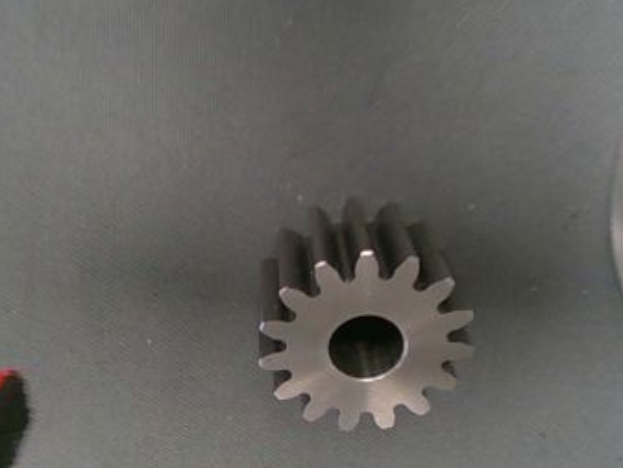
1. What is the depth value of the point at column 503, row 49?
13.9cm.
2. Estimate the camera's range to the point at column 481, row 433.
18.1cm.
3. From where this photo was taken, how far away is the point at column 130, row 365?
16.7cm.
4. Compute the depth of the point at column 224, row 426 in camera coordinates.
17.7cm.
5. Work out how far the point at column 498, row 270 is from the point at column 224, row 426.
7.6cm.
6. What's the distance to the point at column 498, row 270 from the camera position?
16.0cm.
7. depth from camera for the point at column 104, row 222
15.0cm.
